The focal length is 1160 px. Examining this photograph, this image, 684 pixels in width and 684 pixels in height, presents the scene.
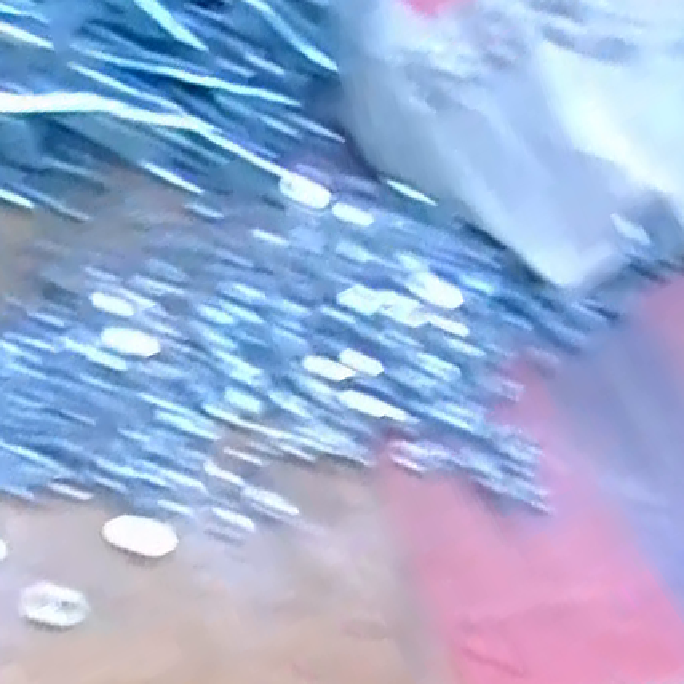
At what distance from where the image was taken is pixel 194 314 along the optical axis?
1.997 feet

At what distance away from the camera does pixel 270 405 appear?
577mm

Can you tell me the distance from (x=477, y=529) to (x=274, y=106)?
333 millimetres

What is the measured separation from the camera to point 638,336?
651mm

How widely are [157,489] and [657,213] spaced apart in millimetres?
337

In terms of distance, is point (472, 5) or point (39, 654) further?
point (472, 5)

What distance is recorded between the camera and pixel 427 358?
60.2cm

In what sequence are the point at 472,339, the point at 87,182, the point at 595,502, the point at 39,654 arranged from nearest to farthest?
the point at 39,654 → the point at 595,502 → the point at 472,339 → the point at 87,182

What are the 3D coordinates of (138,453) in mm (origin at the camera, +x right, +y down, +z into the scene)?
(-95, 51, 549)

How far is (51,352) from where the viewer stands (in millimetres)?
578

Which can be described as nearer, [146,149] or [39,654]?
[39,654]

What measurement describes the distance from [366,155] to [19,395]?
0.912ft

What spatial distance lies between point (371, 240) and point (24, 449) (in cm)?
22.2

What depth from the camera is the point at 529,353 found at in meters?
0.622

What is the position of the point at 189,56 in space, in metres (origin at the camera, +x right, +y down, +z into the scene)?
(-0.097, -0.182, 0.728)

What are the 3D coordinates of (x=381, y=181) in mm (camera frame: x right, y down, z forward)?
(24, -100, 713)

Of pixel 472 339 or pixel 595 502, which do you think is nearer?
pixel 595 502

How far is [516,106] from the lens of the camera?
25.36 inches

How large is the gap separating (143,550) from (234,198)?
0.256 meters

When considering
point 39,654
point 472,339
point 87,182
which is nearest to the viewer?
point 39,654

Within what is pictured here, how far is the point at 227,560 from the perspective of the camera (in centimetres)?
50.9

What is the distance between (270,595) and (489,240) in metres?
0.248

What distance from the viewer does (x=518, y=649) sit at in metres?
0.479
